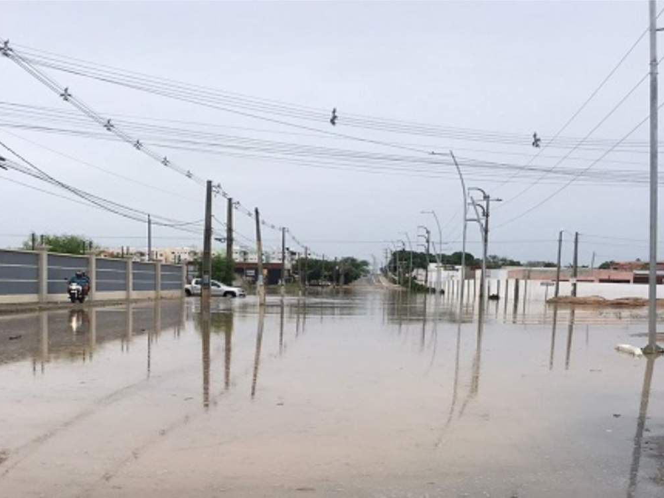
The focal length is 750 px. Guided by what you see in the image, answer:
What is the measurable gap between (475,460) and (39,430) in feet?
14.6

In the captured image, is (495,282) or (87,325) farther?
(495,282)

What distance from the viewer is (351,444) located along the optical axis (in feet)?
24.7

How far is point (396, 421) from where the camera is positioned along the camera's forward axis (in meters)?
8.66

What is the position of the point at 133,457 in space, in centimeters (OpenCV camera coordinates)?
(-180, 190, 678)

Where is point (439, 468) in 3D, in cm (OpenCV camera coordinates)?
(94, 193, 665)

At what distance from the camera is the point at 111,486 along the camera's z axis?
591cm

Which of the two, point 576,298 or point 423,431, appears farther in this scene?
point 576,298

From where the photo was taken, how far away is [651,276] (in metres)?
16.9

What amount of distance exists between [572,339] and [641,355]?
4.41 meters

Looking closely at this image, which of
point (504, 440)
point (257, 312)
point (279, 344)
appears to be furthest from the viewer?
point (257, 312)

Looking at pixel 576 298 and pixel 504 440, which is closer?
pixel 504 440

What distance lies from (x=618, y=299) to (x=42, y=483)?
58.0 meters

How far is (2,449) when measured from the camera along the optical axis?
694cm

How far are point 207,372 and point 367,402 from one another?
3537 millimetres

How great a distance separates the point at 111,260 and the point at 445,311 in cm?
2007

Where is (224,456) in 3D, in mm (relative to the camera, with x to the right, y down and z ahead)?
(-991, 1917, 6928)

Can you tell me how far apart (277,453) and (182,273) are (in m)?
53.3

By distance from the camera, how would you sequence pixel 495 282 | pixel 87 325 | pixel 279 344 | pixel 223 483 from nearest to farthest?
pixel 223 483 < pixel 279 344 < pixel 87 325 < pixel 495 282

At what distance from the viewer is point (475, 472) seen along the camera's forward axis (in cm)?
654

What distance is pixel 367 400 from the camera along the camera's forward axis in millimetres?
10111

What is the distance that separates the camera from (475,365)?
1443 cm

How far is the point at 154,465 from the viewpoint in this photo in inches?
258
